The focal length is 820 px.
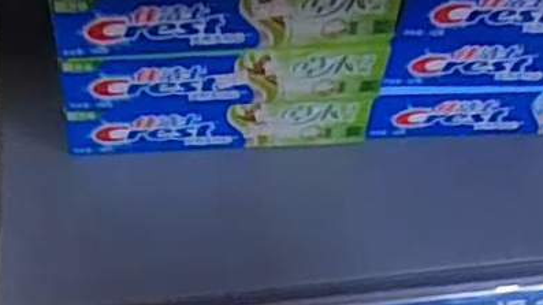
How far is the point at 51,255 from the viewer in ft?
1.79

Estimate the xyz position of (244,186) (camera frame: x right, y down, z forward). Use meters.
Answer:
(-0.021, 0.026, 0.624)

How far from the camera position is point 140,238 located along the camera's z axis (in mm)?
582

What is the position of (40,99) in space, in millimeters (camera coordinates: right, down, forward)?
(-173, -40, 605)

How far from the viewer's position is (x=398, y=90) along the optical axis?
580 mm

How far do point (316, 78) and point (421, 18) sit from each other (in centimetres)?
7.8

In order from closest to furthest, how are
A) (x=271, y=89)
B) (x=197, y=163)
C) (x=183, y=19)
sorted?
(x=183, y=19) → (x=271, y=89) → (x=197, y=163)

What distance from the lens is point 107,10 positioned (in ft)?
1.58

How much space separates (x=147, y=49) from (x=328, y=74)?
12.3 centimetres

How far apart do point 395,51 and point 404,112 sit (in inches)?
2.50

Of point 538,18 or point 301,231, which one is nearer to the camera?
point 538,18

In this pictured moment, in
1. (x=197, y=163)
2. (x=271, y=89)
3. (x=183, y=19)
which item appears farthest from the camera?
(x=197, y=163)

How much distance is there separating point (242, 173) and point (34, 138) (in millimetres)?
157

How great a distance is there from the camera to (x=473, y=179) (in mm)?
669

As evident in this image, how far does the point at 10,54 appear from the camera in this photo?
25.00 inches

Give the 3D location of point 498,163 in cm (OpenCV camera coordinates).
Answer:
(18.5, 0.9, 67.3)

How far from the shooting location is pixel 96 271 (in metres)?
0.56

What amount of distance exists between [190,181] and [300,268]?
0.10 meters

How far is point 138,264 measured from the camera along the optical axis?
1.885 ft

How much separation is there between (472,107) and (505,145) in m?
0.09

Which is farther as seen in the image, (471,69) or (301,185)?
(301,185)

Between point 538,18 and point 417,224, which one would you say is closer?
point 538,18

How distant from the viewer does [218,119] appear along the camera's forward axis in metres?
0.57
